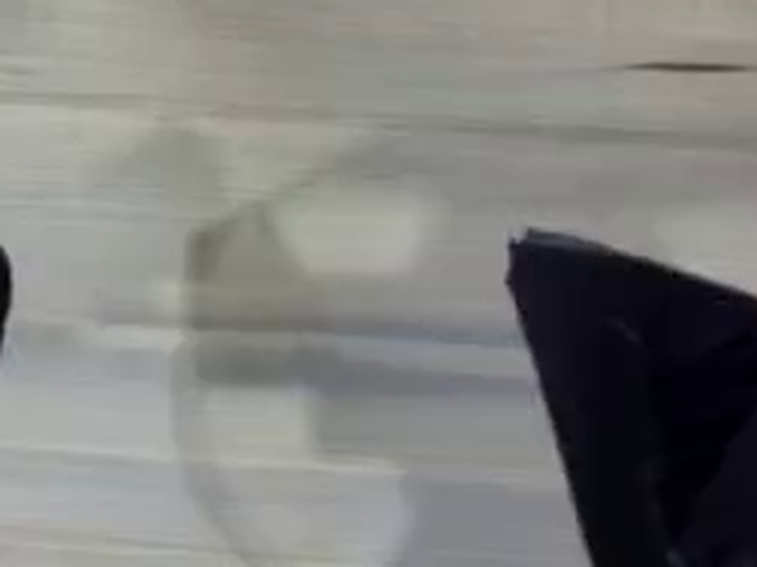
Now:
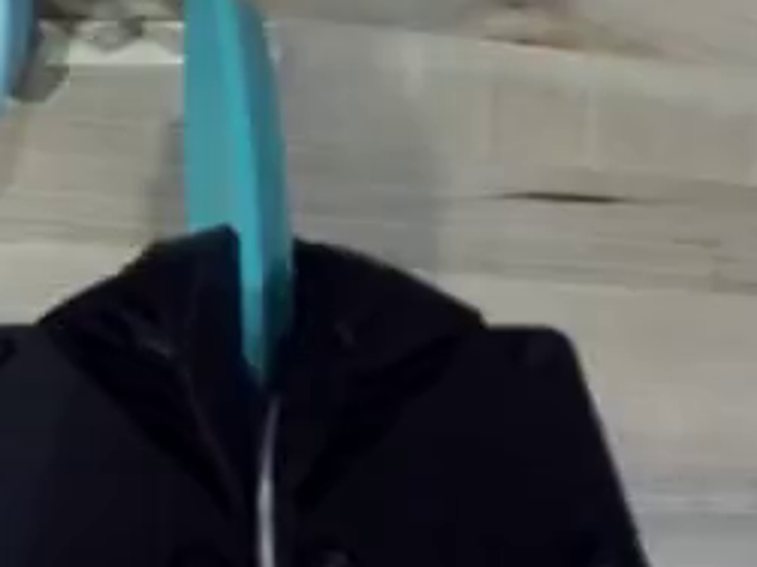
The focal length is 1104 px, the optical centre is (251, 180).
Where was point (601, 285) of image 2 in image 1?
[732, 150]
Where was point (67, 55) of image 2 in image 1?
out of view
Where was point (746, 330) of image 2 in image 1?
out of view
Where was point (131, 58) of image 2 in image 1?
out of view
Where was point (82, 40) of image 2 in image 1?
out of view
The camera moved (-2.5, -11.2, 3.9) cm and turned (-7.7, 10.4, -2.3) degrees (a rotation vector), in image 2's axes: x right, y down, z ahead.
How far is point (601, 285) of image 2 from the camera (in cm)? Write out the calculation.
Match in image 1: (732, 150)
Lens distortion: small
Corrected for the turn = (732, 150) rotated by (7.7, -10.4, 2.3) degrees = (516, 21)
Parallax in y = 21 − 285 = -264 px
Pixels from centre = 21 − 180 = -159 px
Depth = (focal length × move down − pixels from centre × move ahead) ÷ parallax = (1104 × (-11.2) − (-159) × 3.9) ÷ (-264) = (-12364.8 − (-620.1)) ÷ (-264) = -11744.7 ÷ (-264) = 44.5 cm
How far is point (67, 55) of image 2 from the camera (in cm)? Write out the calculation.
Match in image 1: out of view, so can't triangulate
Depth ≈ 38.5 cm
